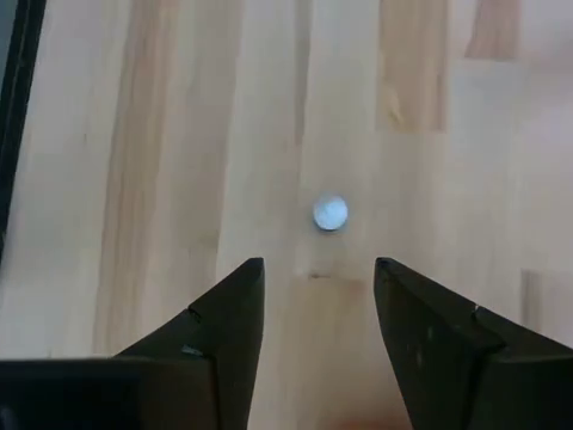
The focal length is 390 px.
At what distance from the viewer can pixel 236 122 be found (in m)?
0.247

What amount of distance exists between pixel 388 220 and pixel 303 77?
10.5 centimetres

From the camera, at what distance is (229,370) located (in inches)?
2.64

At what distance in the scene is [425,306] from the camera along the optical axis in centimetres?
8.0

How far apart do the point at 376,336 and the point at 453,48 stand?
0.183 metres

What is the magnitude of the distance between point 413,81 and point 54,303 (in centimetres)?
26.3

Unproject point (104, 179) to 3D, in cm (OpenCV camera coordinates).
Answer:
(-11.7, -2.3, 25.0)

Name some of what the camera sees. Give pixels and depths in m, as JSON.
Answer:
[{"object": "round cap", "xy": [330, 214], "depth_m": 0.231}]

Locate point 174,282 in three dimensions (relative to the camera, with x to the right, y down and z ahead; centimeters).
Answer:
(-6.8, 4.1, 23.7)

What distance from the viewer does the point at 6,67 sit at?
0.268m

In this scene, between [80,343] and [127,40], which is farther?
[127,40]

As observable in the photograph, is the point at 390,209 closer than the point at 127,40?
Yes

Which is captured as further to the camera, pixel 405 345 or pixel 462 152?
pixel 462 152

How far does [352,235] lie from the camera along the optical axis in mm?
231

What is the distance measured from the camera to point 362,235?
0.231 m

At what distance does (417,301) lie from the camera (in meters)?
0.083

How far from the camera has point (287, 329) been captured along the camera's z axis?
22.7 cm

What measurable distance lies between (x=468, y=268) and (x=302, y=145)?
12.2 cm
